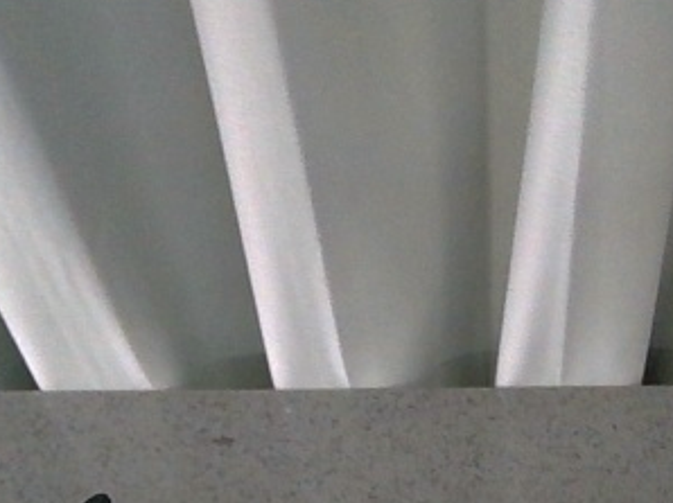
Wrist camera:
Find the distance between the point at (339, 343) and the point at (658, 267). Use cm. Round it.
They're about 18 centimeters apart.
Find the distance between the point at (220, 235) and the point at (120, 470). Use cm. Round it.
They're about 15 centimeters apart.
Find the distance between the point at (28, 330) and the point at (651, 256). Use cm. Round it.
They're about 36 centimeters apart.
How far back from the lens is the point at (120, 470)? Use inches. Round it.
Looks like 20 inches.
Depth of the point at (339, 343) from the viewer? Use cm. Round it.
The point at (339, 343) sits about 52 centimeters away.
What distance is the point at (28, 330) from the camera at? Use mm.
545 millimeters or so.
